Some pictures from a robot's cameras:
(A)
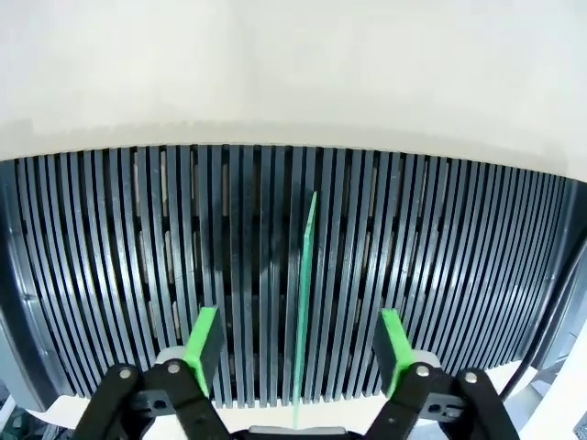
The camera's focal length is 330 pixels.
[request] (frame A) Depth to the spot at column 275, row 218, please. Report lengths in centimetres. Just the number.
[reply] 17.4
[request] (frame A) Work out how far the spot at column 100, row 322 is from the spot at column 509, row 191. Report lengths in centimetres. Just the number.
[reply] 28.4
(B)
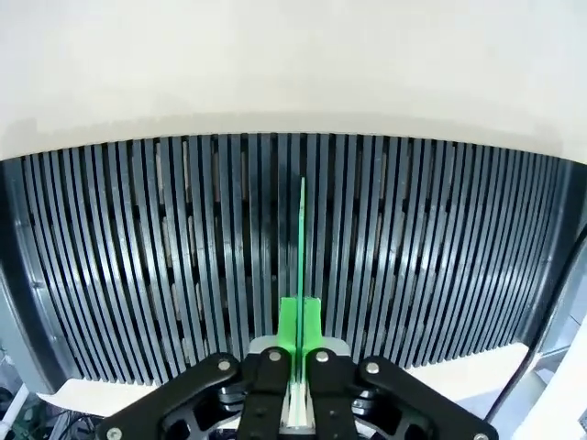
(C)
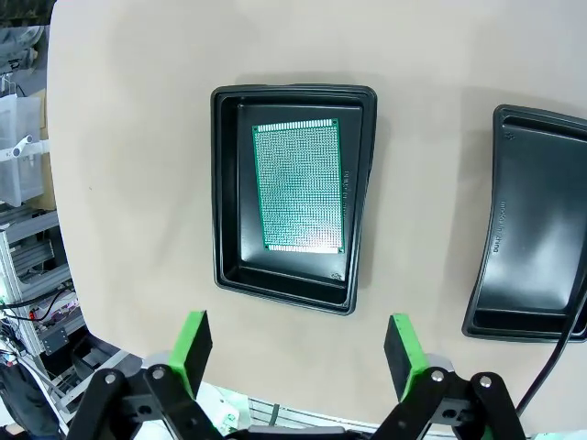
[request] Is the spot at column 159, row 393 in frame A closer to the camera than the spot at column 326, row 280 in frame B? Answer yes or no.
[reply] yes
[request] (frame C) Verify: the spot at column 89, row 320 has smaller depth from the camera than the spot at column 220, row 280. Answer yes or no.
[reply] no
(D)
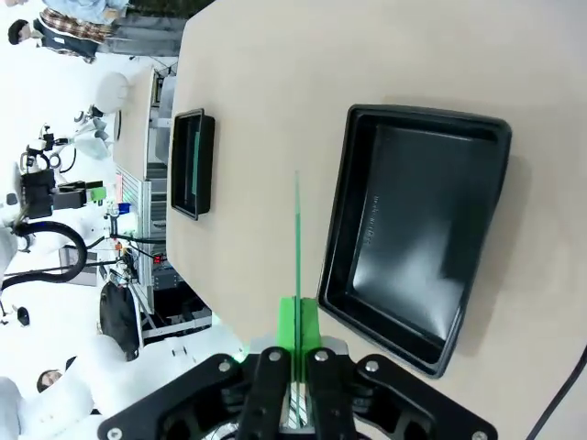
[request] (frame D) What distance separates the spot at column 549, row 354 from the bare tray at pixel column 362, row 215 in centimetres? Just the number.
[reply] 20.1
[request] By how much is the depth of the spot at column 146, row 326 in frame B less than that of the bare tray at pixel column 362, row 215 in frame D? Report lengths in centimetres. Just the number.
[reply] 9.4
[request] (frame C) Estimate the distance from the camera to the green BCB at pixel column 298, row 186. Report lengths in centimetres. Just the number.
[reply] 29.3
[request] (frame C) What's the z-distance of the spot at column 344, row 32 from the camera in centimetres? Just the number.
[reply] 24.0
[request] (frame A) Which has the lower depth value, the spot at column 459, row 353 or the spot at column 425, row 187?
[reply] spot at column 425, row 187
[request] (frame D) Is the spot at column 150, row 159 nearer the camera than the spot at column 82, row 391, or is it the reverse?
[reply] spot at column 82, row 391
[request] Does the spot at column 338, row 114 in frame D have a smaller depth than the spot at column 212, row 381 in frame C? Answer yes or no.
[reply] yes
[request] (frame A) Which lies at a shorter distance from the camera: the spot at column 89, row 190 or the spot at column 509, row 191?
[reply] spot at column 89, row 190
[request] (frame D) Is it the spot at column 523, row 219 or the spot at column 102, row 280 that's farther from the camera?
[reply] spot at column 102, row 280
